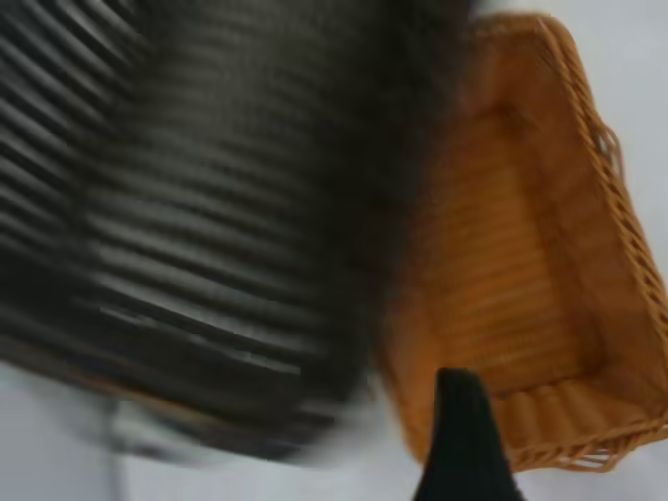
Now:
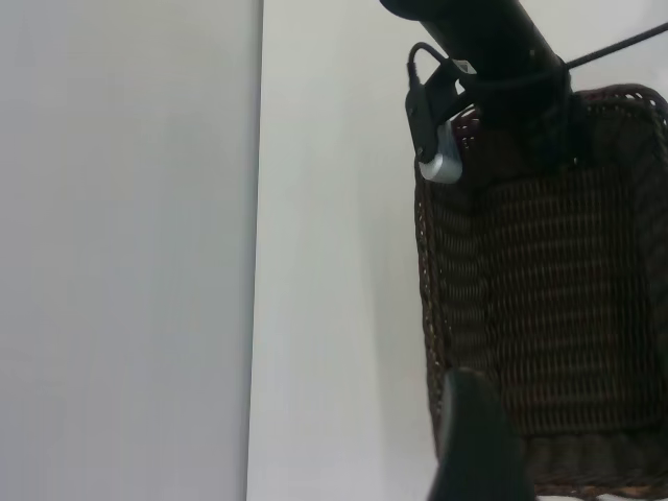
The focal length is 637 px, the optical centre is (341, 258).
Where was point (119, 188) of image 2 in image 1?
out of view
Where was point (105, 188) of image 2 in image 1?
out of view
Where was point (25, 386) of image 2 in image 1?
out of view
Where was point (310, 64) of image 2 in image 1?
out of view
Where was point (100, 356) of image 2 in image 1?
out of view
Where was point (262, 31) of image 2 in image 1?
out of view
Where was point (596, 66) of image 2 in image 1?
out of view
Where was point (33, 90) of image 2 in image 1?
out of view
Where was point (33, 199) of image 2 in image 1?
out of view
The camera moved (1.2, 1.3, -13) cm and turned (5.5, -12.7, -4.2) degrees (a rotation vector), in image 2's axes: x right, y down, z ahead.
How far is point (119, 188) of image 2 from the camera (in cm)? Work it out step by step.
Same point in image 1: out of view, so can't triangulate
Depth by eye ≈ 55.9 cm
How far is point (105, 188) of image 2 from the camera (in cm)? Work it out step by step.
Same point in image 1: out of view, so can't triangulate
Depth by eye ≈ 54.5 cm
